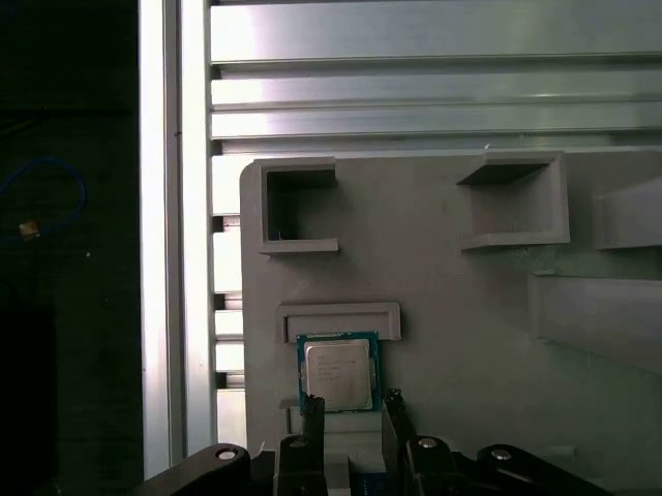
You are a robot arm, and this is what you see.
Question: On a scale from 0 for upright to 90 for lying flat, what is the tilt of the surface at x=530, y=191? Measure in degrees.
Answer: 2

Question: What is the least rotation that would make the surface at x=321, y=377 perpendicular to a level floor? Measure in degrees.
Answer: 89

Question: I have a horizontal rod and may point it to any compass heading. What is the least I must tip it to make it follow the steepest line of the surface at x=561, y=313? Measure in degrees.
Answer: 90

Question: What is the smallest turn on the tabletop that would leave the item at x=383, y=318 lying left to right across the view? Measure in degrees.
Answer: 1

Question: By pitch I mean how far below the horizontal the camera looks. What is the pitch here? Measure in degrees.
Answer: 88

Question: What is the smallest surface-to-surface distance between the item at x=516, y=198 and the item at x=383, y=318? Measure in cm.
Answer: 4.0

